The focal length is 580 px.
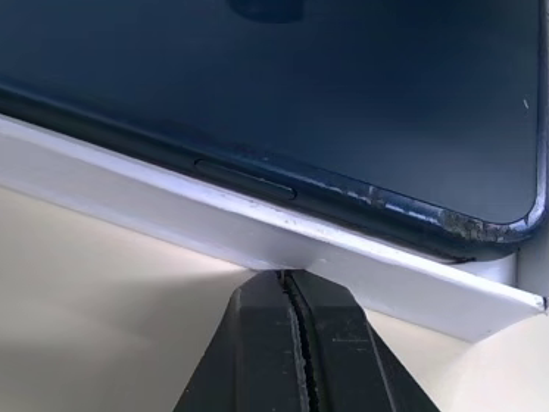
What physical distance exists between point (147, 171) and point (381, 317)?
2.01 inches

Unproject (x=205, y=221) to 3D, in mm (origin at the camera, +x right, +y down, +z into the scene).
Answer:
(-11, 3, 94)

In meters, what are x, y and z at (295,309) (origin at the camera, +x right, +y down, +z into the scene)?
(0.003, 0.014, 0.075)

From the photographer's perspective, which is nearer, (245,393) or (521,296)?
(245,393)

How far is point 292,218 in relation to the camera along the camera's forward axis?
9.0cm

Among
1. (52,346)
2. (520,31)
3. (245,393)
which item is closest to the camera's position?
(245,393)

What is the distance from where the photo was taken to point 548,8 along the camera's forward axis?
0.134m

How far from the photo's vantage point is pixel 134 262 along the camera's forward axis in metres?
0.102

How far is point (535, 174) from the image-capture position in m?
0.103

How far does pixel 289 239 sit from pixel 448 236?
0.025 metres

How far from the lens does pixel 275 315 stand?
74 millimetres

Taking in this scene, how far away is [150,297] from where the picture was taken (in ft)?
0.326

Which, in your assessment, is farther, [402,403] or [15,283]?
[15,283]

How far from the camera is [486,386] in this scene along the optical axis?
10.6 centimetres

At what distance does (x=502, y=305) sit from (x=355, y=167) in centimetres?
3.2

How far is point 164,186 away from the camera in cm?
8.8

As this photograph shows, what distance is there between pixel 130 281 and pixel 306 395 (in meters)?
0.048
